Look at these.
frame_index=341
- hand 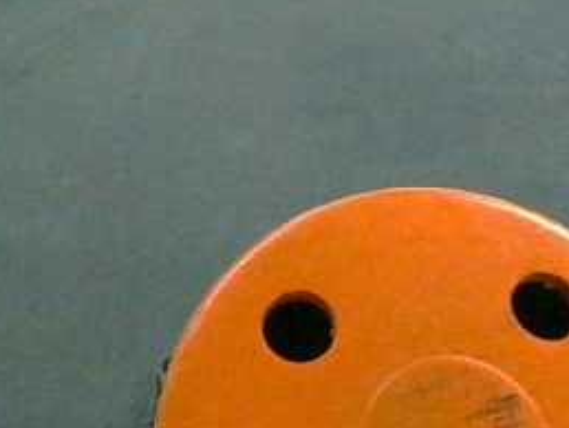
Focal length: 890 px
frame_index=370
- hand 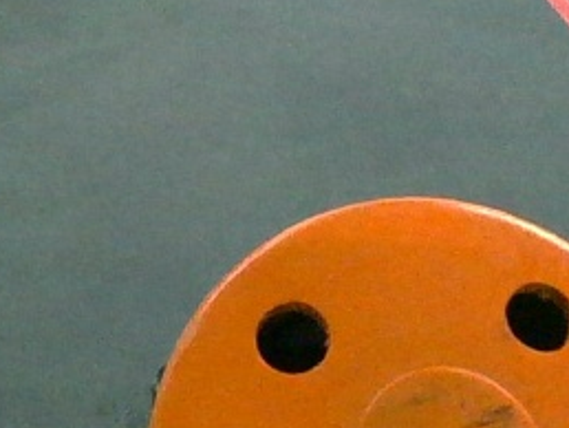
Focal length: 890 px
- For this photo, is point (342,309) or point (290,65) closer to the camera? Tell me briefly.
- Closer: point (342,309)
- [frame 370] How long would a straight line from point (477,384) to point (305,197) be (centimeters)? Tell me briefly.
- Looks like 55.7 cm.
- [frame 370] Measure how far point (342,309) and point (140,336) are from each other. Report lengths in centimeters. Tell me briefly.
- Looks like 41.6 cm.
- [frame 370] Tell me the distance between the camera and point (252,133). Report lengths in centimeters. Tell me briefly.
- Approximately 72.0 cm.
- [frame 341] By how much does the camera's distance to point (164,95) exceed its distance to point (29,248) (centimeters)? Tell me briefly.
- 17.4 cm.
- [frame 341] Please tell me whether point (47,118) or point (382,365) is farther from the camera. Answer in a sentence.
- I think point (47,118).
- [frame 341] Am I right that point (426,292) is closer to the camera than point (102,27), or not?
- yes
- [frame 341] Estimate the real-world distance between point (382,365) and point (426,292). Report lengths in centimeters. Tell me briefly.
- Best guess: 0.7 cm.
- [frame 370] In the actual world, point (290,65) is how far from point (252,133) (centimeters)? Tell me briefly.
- About 16.3 cm apart.
